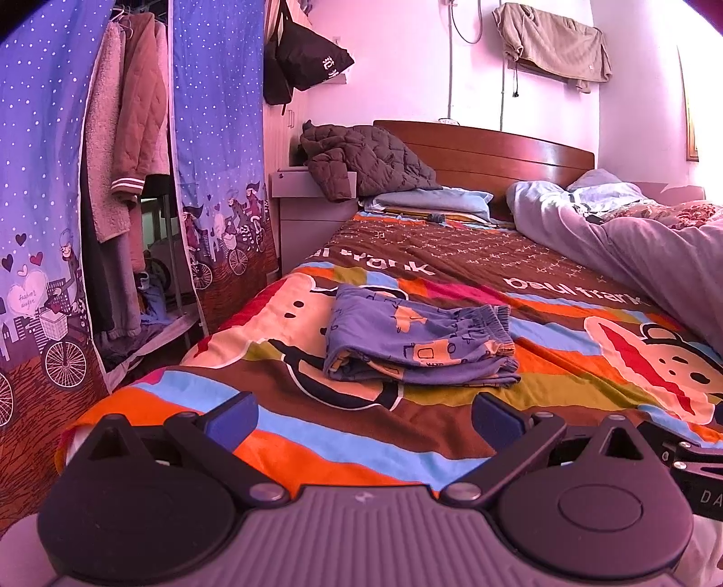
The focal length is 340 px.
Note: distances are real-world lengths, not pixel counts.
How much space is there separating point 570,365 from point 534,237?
1035 mm

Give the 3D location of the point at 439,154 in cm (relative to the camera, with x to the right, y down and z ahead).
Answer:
(45.3, -97.3, 184.7)

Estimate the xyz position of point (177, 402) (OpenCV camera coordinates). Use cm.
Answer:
(-15.0, 7.0, 23.2)

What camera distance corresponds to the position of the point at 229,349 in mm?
321

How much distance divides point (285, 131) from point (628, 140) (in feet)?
6.716

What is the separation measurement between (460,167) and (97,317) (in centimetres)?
195.1

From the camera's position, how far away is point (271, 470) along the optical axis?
0.166 metres

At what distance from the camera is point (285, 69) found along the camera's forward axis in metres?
1.168

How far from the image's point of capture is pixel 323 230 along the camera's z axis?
1699mm

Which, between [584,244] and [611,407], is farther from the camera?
[584,244]

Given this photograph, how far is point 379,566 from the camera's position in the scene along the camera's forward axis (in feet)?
0.136

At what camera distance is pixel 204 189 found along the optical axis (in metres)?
0.885

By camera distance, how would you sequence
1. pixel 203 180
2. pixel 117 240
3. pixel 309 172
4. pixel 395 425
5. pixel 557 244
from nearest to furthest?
pixel 395 425 → pixel 117 240 → pixel 203 180 → pixel 557 244 → pixel 309 172

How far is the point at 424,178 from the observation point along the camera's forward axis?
70.29 inches

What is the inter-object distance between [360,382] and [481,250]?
2.781 feet

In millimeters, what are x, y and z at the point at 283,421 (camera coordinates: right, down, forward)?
(-63, 83, 244)

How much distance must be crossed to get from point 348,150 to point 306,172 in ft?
0.769

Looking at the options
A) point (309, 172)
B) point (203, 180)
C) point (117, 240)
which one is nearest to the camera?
point (117, 240)

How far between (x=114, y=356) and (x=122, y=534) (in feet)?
3.163

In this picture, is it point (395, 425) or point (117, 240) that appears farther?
point (117, 240)

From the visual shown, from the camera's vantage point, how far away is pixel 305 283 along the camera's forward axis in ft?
1.796

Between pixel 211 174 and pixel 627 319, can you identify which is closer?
pixel 627 319

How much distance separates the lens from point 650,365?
387 mm
